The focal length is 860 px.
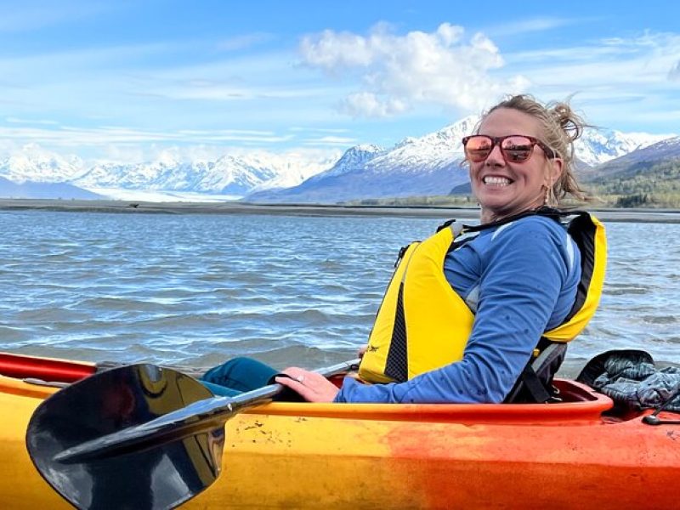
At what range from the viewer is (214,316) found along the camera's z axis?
9.04m

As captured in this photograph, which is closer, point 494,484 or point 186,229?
point 494,484

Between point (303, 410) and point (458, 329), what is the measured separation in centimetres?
60

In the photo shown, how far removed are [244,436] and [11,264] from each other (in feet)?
42.2

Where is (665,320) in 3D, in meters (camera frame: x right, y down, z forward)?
(3.48, 0.69, 9.21)

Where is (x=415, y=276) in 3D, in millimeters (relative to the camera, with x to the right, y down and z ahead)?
(251, 72, 2879)

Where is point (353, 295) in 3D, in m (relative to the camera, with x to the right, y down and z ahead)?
(0.17, 0.52, 11.04)

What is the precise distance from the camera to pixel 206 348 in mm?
7449

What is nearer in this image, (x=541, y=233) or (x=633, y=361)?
(x=541, y=233)

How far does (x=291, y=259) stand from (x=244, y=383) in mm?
14009

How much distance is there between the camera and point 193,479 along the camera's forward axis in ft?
8.71

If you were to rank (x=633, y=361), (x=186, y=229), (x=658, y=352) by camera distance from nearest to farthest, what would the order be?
1. (x=633, y=361)
2. (x=658, y=352)
3. (x=186, y=229)

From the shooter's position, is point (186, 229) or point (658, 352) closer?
point (658, 352)

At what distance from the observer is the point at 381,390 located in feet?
9.64

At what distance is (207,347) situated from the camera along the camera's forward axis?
753cm

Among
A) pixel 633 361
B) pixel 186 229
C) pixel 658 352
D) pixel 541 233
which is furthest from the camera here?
pixel 186 229

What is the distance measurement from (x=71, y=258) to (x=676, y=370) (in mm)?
14260

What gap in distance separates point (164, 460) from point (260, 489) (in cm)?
35

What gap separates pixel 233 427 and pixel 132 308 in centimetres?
688

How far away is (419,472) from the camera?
9.31 ft

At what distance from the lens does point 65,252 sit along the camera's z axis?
57.8 ft

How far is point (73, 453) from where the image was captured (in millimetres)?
2564

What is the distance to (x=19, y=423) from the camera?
2.92 meters
